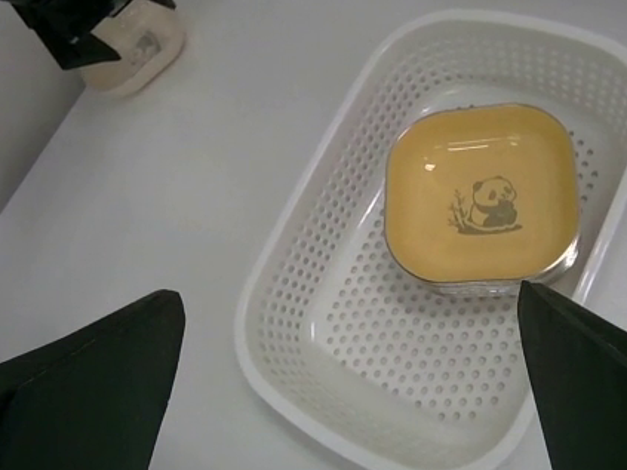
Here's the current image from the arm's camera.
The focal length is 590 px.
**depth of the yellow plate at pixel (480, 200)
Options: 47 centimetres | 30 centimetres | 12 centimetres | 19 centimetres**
47 centimetres

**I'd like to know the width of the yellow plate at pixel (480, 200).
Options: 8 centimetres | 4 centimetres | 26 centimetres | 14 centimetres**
14 centimetres

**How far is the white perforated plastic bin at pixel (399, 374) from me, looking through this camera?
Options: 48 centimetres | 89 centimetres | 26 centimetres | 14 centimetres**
48 centimetres

